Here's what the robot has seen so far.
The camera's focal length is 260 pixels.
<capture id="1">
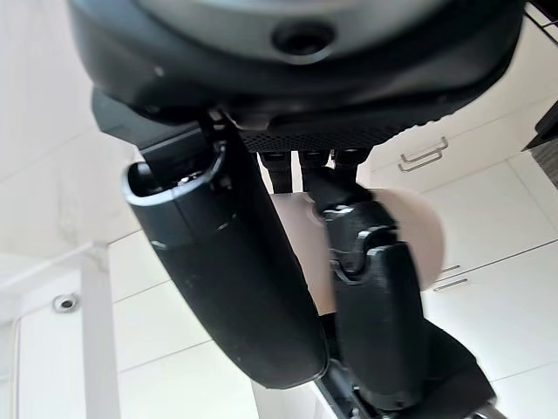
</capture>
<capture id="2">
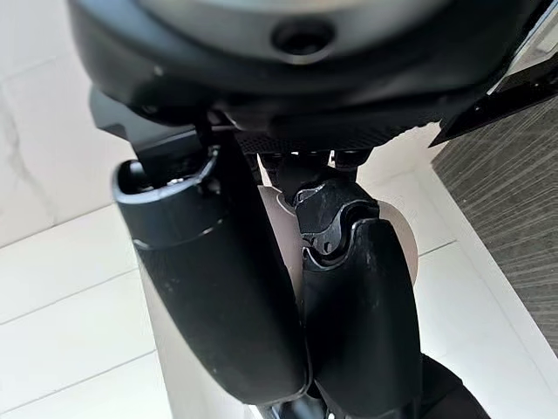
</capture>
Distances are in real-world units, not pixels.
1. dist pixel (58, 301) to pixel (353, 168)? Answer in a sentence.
Pixel (353, 168) lies at a distance from pixel (58, 301) of about 44.9 inches.
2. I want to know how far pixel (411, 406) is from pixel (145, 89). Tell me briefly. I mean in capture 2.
distance from pixel (411, 406) to pixel (145, 89) is roughly 4.6 inches
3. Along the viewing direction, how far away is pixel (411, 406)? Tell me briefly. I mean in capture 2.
From the lens, pixel (411, 406) is about 3.5 inches away.
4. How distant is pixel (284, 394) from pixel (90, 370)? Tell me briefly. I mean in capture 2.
The estimated distance from pixel (284, 394) to pixel (90, 370) is 42.2 inches.
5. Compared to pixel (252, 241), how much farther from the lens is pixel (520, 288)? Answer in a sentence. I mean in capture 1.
Measured from the camera, pixel (520, 288) sits behind pixel (252, 241) by 34.3 inches.
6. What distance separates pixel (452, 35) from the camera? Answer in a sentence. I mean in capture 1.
As far as I can tell, pixel (452, 35) is 1.9 inches from the camera.
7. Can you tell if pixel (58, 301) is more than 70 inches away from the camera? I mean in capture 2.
no
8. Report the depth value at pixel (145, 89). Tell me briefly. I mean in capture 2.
The z-distance from the camera to pixel (145, 89) is 2.0 inches.
